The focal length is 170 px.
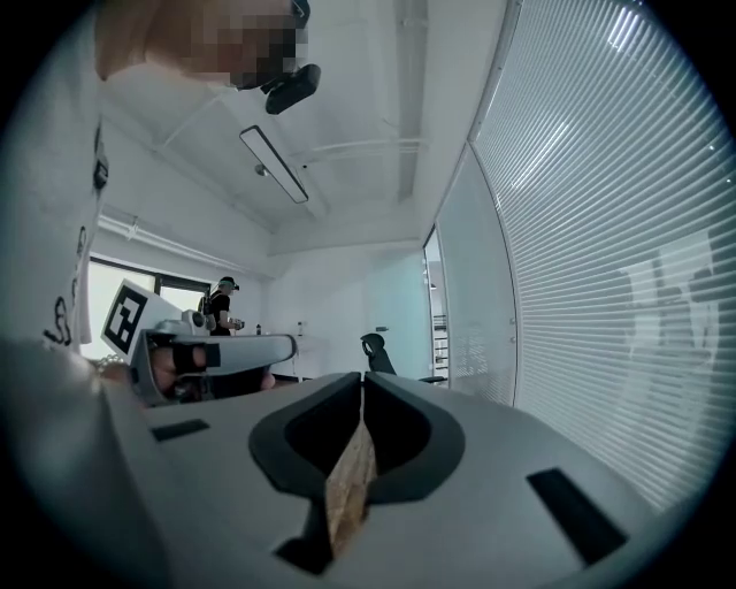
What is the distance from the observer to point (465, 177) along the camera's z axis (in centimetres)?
109.8

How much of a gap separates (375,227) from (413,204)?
0.899 meters

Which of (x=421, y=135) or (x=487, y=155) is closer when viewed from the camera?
(x=487, y=155)

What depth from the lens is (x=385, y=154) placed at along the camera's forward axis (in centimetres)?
205.6

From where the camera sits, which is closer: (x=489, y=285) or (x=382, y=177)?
(x=489, y=285)

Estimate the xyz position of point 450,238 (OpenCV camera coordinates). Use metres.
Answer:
(0.845, -0.518, 1.633)

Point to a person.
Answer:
[220,307]

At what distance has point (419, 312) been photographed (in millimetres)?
2878

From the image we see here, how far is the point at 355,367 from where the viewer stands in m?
2.898

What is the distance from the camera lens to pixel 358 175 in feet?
8.403

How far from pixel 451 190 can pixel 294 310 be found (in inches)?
123.50

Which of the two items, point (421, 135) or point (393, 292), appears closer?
point (421, 135)

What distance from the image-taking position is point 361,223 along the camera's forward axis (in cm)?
323.4

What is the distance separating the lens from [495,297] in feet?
3.074

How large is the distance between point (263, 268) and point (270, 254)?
50.9 centimetres

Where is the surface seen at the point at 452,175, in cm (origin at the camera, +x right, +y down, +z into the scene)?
(73.4, -98.6, 124.7)

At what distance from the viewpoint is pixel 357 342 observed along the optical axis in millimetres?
2952

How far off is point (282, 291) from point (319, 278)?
2.763 ft
